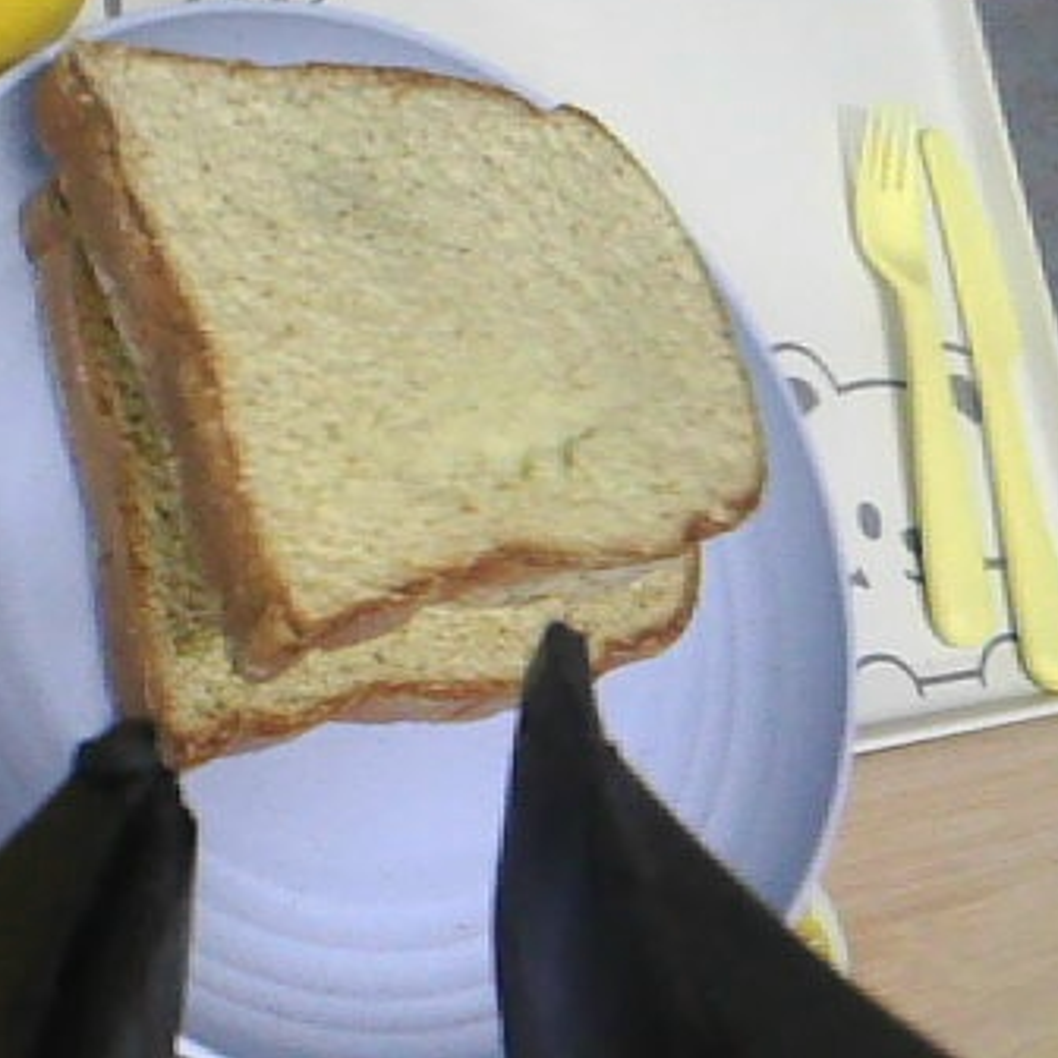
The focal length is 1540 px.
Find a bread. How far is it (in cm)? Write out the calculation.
Pixel: (429, 329)
Edge pixels: (334, 67), (503, 592)
Size in the image = √((503 − 334)² + (592 − 67)²) = 552 px
Real size ≈ 10.6 cm
Distance = focal length × real size ÷ size in the image = 1540 × 10.6 ÷ 552 = 29.6 cm
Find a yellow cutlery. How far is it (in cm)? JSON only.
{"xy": [1040, 590], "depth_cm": 44.5}
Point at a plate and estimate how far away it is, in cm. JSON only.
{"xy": [338, 965], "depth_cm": 28.4}
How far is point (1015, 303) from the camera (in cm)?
47.5
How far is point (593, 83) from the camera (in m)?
0.410
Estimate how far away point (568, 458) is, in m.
0.278
